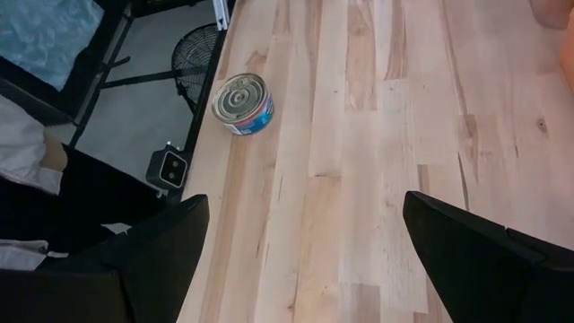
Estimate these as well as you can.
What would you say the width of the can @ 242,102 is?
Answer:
9.1 centimetres
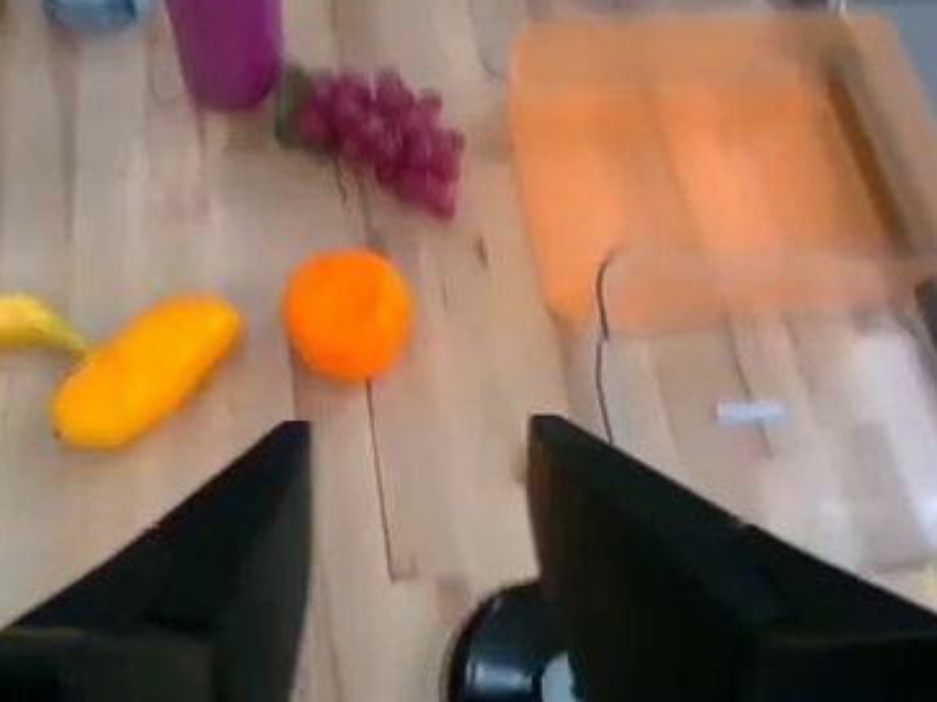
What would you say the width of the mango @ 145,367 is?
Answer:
5.2 centimetres
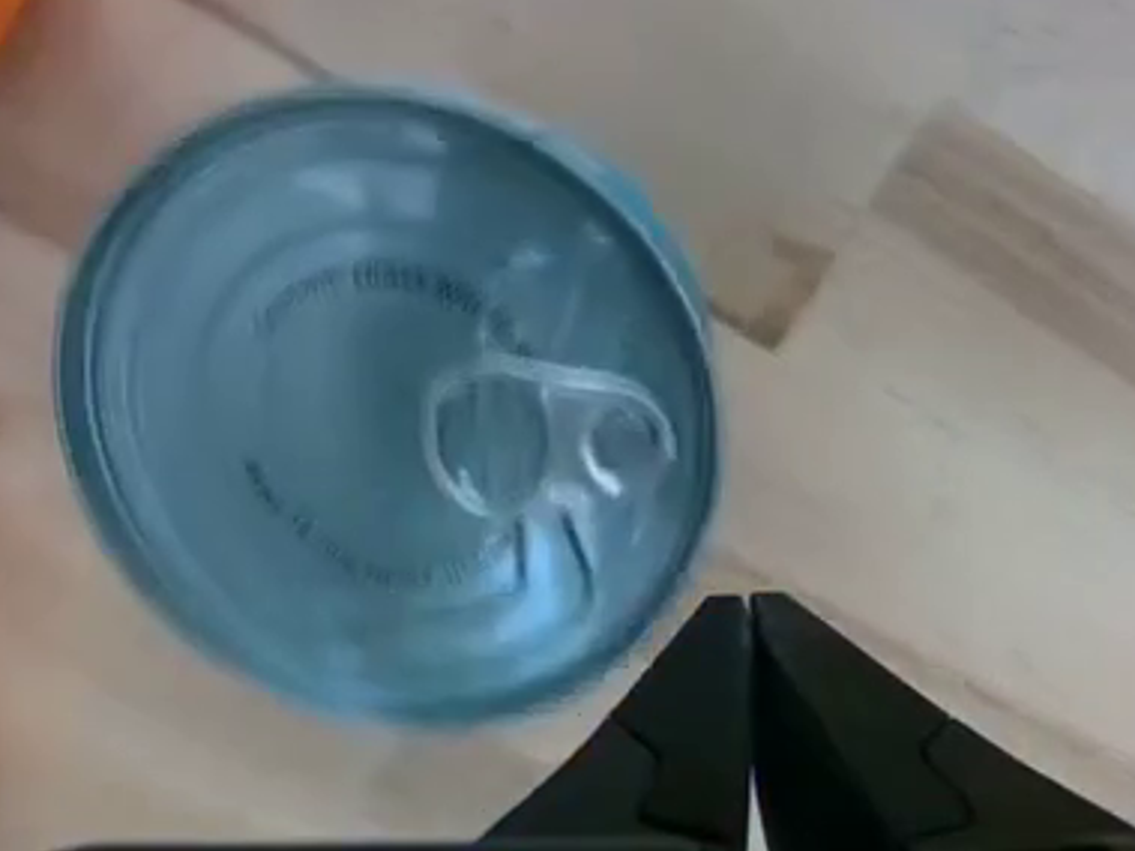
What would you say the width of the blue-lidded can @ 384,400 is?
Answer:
8.4 centimetres
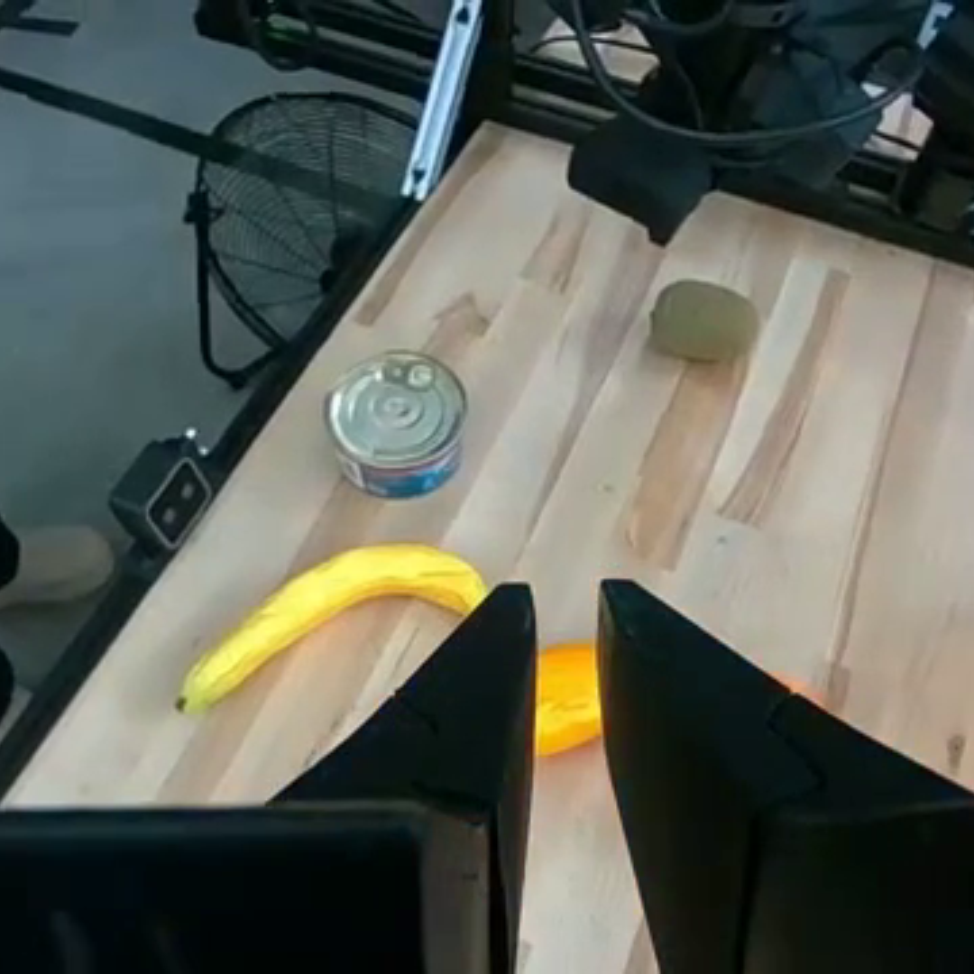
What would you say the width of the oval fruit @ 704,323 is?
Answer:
5.4 centimetres
